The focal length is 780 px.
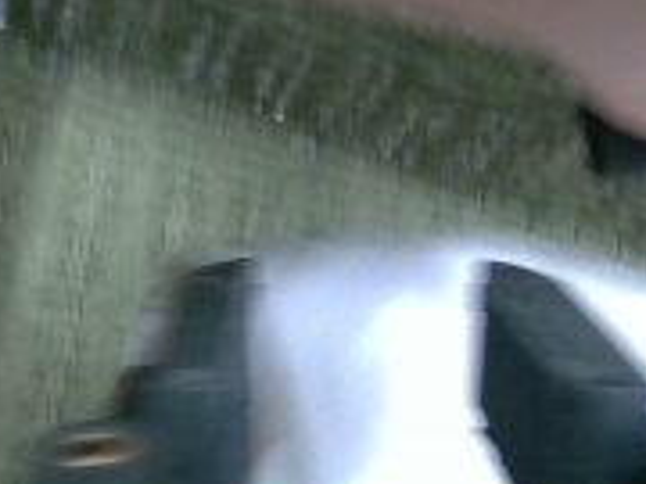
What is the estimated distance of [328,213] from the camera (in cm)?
28.2

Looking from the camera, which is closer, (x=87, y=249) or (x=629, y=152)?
(x=629, y=152)

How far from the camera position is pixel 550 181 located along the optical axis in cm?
31.6

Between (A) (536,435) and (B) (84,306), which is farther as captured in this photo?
(B) (84,306)

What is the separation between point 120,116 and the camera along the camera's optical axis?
26.4cm

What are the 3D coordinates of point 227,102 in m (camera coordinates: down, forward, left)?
(-0.050, 0.285, 0.035)

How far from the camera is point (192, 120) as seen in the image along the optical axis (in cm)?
27.7

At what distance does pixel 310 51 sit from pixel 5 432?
0.502ft

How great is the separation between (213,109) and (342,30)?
0.06m

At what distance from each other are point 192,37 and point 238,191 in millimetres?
53

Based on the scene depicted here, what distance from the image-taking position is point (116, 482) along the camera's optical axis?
0.211ft

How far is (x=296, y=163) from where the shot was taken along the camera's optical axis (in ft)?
0.94

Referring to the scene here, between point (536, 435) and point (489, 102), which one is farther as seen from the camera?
point (489, 102)

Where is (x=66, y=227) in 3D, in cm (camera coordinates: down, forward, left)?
(-0.4, 23.4, 7.8)

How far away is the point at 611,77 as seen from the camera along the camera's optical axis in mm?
119

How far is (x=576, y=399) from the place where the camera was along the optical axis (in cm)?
7.6

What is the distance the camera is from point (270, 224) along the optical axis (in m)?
0.27

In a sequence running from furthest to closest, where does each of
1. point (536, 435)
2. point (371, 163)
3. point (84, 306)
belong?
point (371, 163)
point (84, 306)
point (536, 435)

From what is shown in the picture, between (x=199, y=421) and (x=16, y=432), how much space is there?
14.3 cm

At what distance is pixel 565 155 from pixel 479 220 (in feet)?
0.13

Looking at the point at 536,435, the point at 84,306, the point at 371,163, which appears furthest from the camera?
the point at 371,163

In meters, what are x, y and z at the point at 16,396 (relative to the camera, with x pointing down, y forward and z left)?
(0.041, 0.202, 0.081)
